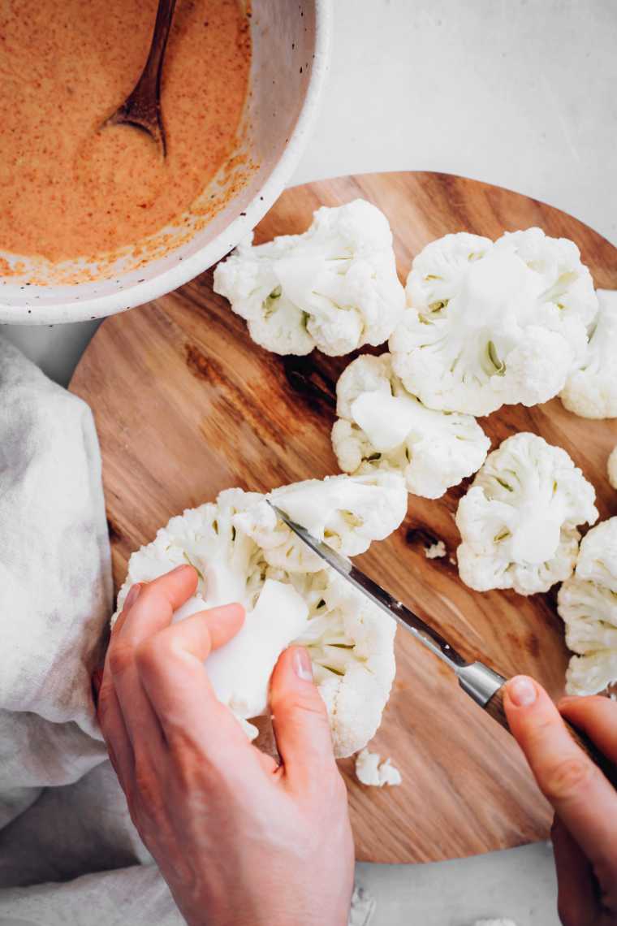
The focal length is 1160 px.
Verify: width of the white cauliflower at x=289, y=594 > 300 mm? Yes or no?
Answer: No.
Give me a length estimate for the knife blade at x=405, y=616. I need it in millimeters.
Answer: 121 mm.
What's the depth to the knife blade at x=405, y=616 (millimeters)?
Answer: 475 mm.
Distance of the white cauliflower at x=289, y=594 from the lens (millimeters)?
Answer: 496 mm.
